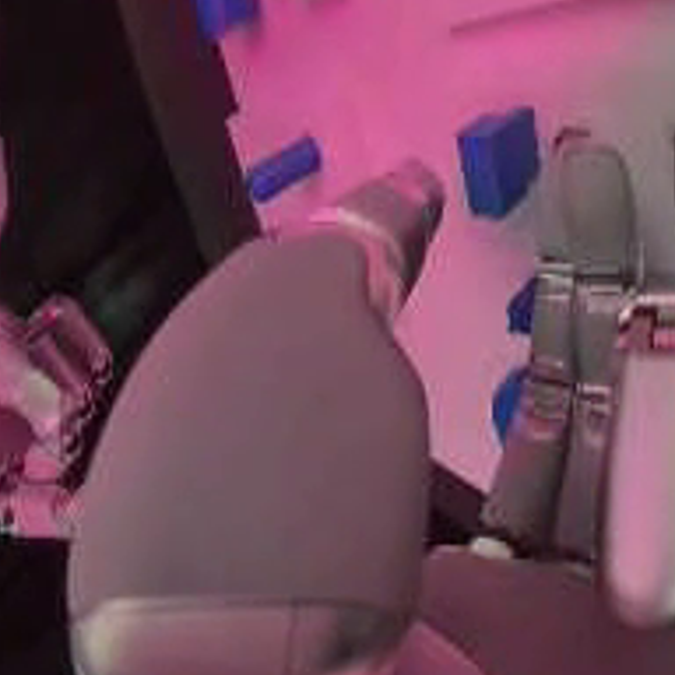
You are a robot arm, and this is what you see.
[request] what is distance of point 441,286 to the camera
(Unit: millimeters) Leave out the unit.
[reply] 217
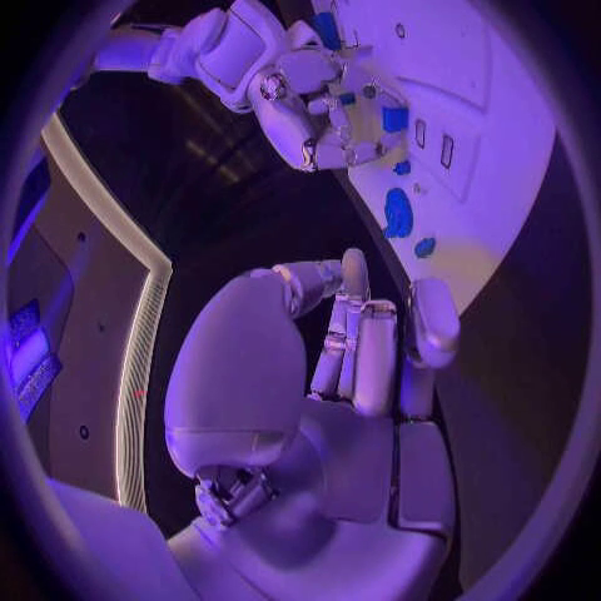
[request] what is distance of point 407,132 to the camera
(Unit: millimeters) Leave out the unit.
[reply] 127
